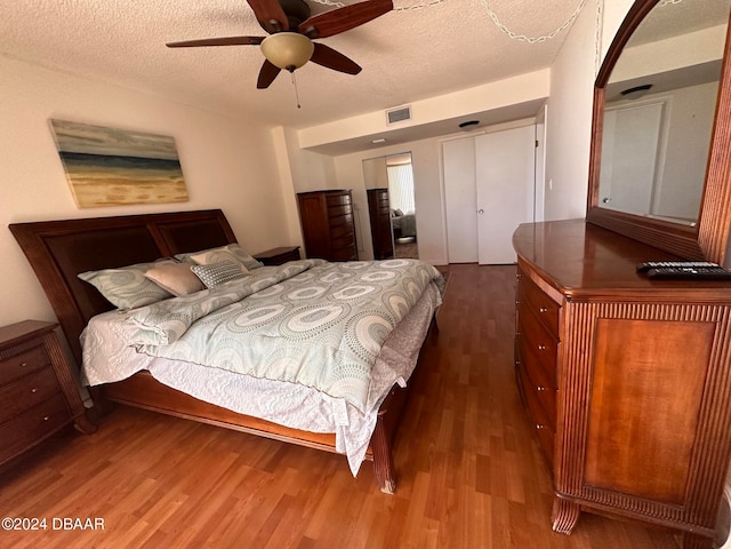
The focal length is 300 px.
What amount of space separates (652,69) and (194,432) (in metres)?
2.88

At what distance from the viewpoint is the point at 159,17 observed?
163 cm

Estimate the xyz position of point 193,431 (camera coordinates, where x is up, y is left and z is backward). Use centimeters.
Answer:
(-94, 103, -179)

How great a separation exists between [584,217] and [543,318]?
4.74 ft

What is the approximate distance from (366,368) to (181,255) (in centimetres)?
209

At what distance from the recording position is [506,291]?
3.47 m

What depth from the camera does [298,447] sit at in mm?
1589

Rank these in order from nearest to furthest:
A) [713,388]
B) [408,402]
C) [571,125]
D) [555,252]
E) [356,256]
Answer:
[713,388] → [555,252] → [408,402] → [571,125] → [356,256]

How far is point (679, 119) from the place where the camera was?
3.43 ft

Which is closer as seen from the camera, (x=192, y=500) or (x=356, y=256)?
(x=192, y=500)

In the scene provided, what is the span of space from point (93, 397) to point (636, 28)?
3564mm

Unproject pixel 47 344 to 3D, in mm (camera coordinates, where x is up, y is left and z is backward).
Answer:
(-389, 1761, -1653)

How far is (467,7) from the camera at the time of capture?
183 centimetres

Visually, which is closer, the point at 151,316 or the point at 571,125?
the point at 151,316

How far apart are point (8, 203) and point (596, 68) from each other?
360 cm

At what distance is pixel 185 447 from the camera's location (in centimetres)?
166

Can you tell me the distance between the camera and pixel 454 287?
379 cm

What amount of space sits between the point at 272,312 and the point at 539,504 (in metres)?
1.43

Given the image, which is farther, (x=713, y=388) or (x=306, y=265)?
(x=306, y=265)

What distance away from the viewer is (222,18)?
172cm

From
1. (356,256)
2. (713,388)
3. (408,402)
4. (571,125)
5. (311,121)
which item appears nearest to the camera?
(713,388)

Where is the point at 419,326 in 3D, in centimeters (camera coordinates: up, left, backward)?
(-31, -32, -177)

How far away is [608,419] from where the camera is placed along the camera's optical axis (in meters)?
0.88
